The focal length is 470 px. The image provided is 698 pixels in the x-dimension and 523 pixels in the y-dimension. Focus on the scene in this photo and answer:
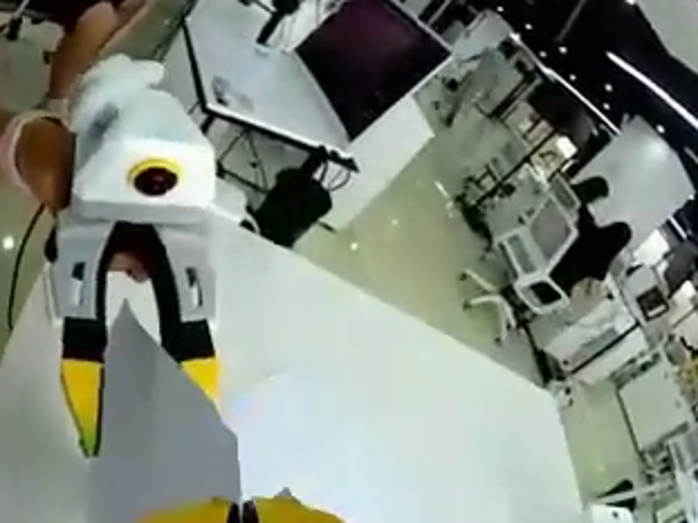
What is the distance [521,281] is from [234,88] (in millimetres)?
2726

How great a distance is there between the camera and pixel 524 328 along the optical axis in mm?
3674

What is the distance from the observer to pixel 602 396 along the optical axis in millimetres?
4509

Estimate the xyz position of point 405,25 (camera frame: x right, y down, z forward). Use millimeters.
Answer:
(115, -404, 751)

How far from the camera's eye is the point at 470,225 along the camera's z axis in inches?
176.82

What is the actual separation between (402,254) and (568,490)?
87.08 inches

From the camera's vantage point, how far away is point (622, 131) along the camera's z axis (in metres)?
5.10

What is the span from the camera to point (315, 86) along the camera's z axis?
33.56 inches

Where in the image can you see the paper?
(160, 438)

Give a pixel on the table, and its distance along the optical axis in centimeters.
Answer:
[420, 461], 64.0 centimeters

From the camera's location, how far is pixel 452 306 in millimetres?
3100

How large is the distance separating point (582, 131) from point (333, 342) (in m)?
4.49

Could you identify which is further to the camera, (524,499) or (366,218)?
(366,218)

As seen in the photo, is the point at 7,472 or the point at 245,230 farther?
the point at 245,230

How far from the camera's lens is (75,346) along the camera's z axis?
0.21m

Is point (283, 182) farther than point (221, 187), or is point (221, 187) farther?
point (283, 182)

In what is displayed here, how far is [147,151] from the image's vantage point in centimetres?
20.4

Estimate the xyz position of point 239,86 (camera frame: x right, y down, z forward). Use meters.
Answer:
(-0.161, -0.275, 0.691)

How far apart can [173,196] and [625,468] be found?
5.18m
